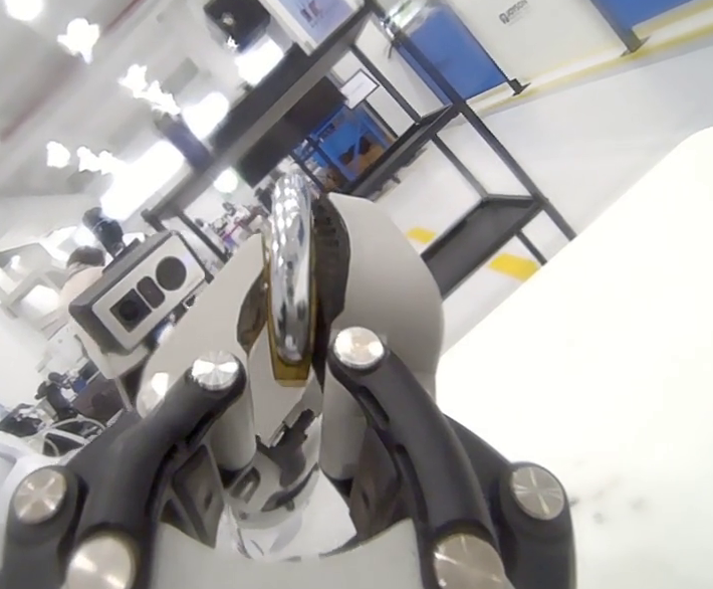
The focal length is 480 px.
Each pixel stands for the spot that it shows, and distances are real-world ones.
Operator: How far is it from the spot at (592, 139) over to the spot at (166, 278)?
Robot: Approx. 2.70 metres
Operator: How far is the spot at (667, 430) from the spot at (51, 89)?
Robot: Approx. 6.16 metres
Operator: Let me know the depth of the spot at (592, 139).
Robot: Approx. 2.48 metres
